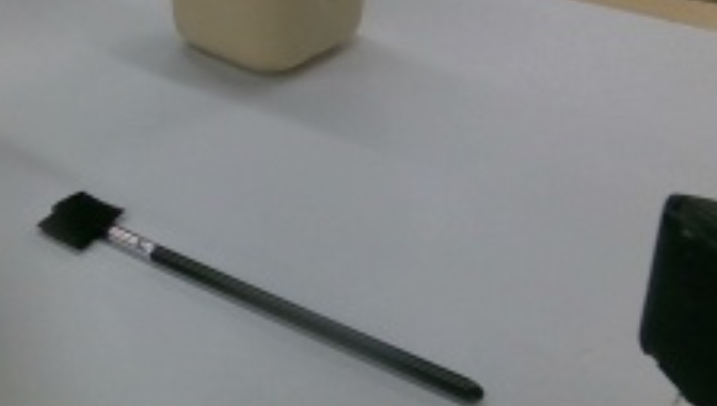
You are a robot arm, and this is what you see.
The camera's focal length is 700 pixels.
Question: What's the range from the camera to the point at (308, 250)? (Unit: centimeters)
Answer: 25.0 cm

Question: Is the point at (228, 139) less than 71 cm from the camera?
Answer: yes

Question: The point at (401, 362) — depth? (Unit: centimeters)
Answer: 21.2 cm

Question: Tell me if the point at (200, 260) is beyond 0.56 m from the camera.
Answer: no

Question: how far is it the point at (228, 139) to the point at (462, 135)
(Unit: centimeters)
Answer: 10.3 cm

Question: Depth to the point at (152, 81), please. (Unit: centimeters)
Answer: 33.9 cm

